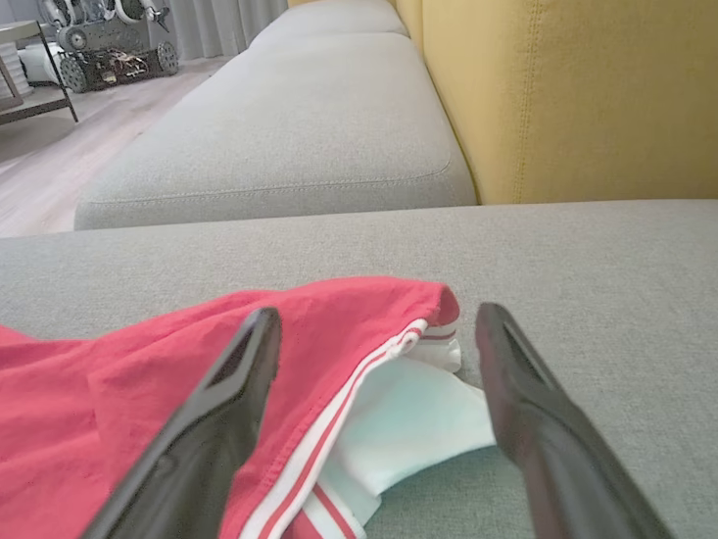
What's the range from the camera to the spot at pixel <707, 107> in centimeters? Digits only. 49.9
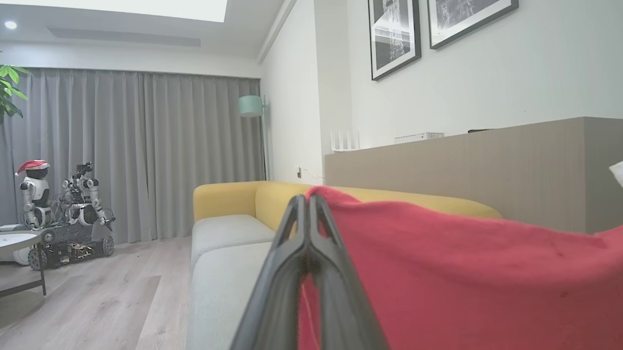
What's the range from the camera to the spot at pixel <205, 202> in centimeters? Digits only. 282.2
